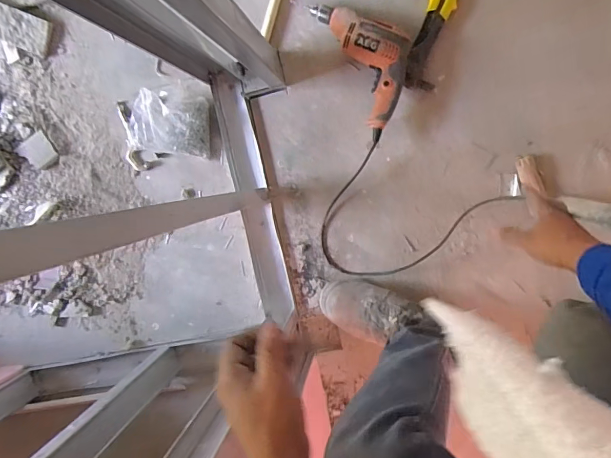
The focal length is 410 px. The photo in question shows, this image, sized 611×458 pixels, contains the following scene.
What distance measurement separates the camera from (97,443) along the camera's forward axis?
72.9cm

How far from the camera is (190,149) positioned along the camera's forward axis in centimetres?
92.2

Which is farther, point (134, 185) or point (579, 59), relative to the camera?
point (134, 185)

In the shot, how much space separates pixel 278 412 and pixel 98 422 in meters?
0.570

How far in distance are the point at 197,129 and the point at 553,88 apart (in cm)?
74.1

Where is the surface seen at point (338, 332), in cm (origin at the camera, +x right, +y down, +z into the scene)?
(7.8, 24.4, 96.4)

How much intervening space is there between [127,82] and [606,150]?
40.67 inches

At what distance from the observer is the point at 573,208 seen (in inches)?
28.14

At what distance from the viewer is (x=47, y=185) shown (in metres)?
0.987

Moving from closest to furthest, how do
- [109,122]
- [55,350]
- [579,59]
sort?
[579,59] → [109,122] → [55,350]

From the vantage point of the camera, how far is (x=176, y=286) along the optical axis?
992 mm

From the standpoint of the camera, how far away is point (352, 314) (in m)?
0.886

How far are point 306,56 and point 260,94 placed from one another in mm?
128

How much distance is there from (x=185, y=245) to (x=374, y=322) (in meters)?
0.468

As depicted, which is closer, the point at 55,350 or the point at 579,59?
the point at 579,59

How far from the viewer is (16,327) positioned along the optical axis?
1068 millimetres

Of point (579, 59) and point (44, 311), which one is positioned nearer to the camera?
point (579, 59)

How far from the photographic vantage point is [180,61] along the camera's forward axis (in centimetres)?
78.6

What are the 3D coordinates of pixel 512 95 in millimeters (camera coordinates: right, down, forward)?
(421, -273, 836)

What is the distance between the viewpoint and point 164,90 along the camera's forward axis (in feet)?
3.085

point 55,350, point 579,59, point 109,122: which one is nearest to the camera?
point 579,59

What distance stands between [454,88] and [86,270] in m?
0.950

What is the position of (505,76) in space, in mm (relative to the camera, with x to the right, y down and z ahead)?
(405, -311, 833)
